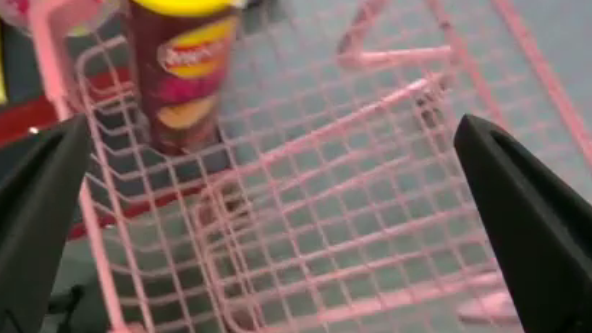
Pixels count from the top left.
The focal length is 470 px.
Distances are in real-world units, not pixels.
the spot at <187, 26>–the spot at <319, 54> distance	0.846 metres
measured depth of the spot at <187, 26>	0.213 metres
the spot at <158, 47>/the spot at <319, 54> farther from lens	The spot at <319, 54>
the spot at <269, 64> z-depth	1.009 metres
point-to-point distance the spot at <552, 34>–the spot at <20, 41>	1.062 metres
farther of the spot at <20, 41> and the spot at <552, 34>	The spot at <552, 34>
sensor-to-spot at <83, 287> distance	0.911 metres
